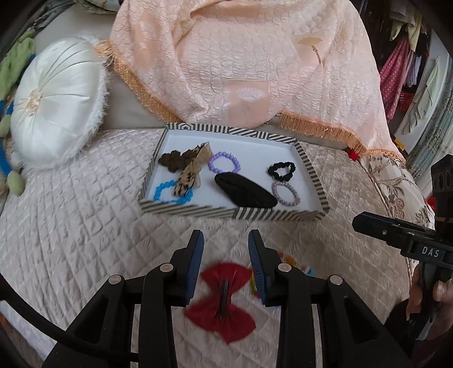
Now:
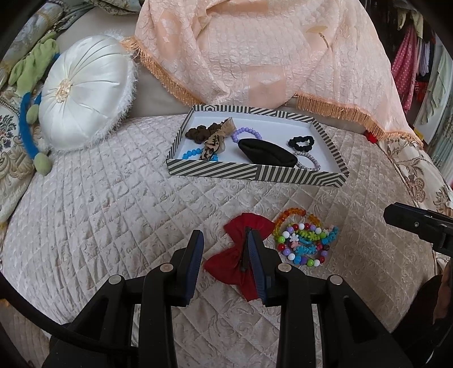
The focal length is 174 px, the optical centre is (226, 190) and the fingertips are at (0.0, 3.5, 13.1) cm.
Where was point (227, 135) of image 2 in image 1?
[203, 164]
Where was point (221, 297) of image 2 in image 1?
[203, 341]
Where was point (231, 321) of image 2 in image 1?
[214, 359]
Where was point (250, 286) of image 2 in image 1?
[229, 331]
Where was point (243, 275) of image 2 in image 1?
[222, 323]
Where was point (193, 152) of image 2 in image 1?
[166, 185]
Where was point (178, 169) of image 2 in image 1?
[152, 208]
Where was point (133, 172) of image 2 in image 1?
[105, 205]
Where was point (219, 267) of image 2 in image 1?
[199, 315]
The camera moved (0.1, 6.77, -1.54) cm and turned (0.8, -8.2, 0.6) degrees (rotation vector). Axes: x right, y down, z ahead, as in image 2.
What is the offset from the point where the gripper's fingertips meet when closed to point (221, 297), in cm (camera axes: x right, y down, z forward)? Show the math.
Same point in image 1: (203, 341)
Lens distortion: too large to triangulate
Estimated depth ≈ 16.8 cm
Right of the camera ≈ -0.6 cm
Down from the camera ≈ 12.0 cm
Offset = (right, down, depth) − fingertips = (-0.6, 12.0, 16.8) − (0.0, 3.5, 13.1) = (-0.6, 8.5, 3.7) cm
Between the fingers? no
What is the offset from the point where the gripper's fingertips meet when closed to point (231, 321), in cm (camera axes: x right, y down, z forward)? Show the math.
Same point in image 1: (214, 359)
Lens distortion: too large to triangulate
Estimated depth ≈ 14.9 cm
Right of the camera ≈ 0.5 cm
Down from the camera ≈ 14.1 cm
Offset = (right, down, depth) − fingertips = (0.5, 14.1, 14.9) − (0.0, 3.5, 13.1) = (0.5, 10.6, 1.8) cm
Between the fingers? no
